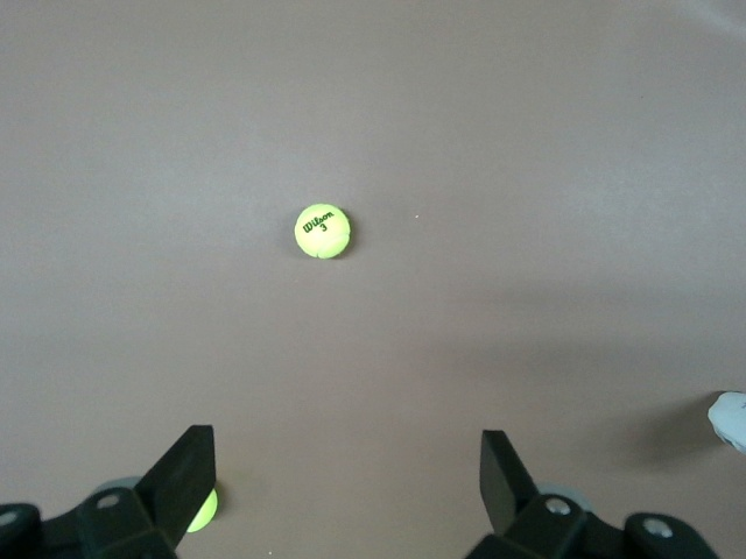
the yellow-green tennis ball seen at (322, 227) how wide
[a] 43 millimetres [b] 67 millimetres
[b] 67 millimetres

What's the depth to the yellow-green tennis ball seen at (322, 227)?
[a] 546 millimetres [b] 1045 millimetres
[a] 546 millimetres

